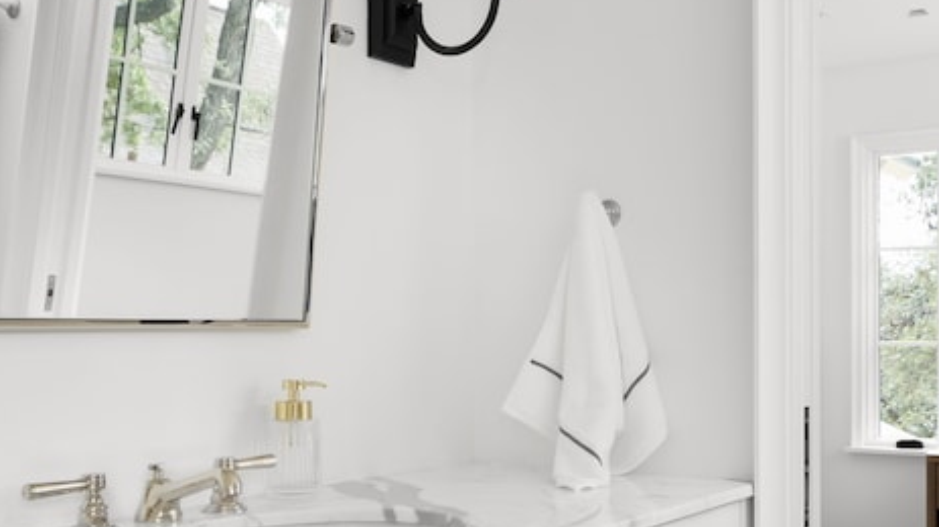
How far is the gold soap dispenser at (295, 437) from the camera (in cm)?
165.8
